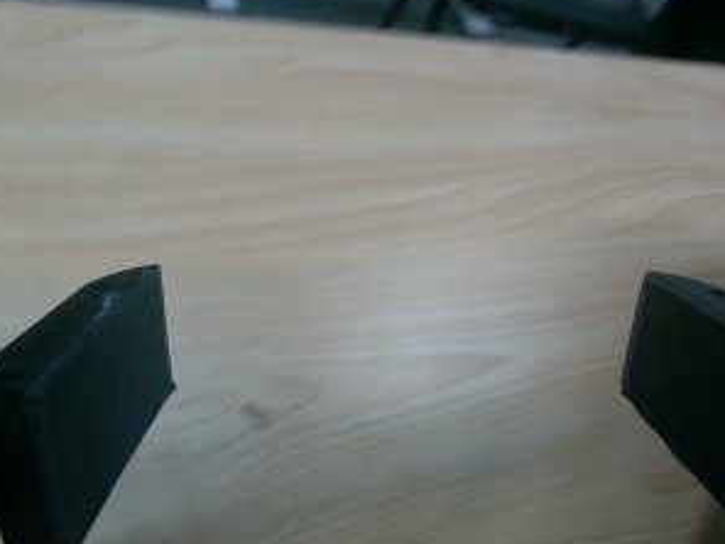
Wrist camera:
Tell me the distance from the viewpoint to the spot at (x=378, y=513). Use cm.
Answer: Estimated at 15.2 centimeters.
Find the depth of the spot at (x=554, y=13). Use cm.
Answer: It's 85.2 centimeters away.
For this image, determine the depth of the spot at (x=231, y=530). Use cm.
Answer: Looks like 13.9 centimeters.
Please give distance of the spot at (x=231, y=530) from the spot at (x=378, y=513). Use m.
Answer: I'd say 0.041 meters.
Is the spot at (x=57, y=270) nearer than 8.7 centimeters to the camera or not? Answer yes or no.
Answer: no
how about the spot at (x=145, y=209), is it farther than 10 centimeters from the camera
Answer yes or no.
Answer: yes
